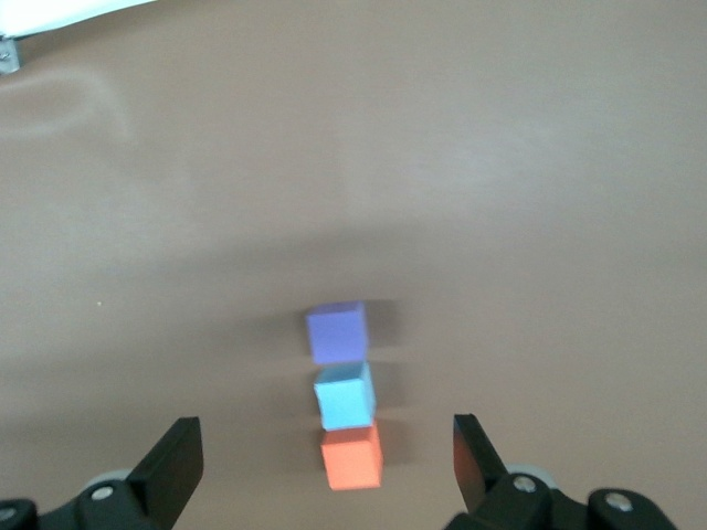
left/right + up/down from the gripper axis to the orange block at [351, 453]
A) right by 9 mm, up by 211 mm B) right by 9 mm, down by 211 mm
B) right by 9 mm, down by 211 mm
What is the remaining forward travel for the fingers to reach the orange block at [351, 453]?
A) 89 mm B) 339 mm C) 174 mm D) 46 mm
B) 339 mm
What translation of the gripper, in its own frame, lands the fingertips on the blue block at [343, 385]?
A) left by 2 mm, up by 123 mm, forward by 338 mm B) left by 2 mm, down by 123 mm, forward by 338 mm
B) left by 2 mm, down by 123 mm, forward by 338 mm
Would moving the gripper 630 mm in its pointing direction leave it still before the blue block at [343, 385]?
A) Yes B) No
B) No
